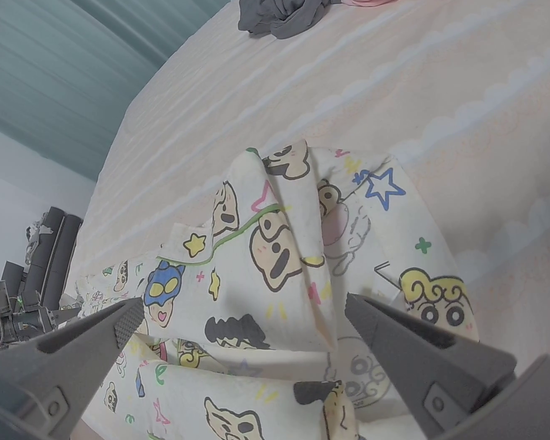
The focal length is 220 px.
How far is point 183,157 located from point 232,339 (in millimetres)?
263

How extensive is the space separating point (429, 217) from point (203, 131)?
0.292m

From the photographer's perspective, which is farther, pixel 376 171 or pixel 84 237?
pixel 84 237

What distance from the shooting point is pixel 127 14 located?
757 millimetres

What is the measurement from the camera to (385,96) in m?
0.145

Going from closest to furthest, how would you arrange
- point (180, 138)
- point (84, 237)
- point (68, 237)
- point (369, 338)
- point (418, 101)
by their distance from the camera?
point (369, 338), point (418, 101), point (180, 138), point (84, 237), point (68, 237)

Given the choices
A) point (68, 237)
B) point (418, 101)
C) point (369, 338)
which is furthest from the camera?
point (68, 237)

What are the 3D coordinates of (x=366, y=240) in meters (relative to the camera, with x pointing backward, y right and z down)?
(-0.124, 0.053, 0.012)

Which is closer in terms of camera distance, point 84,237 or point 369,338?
point 369,338

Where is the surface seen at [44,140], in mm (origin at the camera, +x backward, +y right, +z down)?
(-1218, -2113, -680)

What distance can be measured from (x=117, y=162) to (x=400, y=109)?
74.5cm

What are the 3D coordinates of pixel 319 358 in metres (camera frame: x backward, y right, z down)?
(-0.114, 0.027, 0.078)

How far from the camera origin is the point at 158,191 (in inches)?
11.75

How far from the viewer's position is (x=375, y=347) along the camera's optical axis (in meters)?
0.077

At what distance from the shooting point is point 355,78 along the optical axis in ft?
0.545

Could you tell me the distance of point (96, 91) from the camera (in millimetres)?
1102

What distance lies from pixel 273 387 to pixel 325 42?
31.7 centimetres

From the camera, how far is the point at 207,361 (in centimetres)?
14.8

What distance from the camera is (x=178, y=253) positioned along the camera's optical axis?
0.588ft

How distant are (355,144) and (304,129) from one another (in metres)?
0.051

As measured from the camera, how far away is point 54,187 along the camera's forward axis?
139.6 cm

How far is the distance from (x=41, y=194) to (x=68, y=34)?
1.432 meters

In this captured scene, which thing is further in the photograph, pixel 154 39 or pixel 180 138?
pixel 154 39
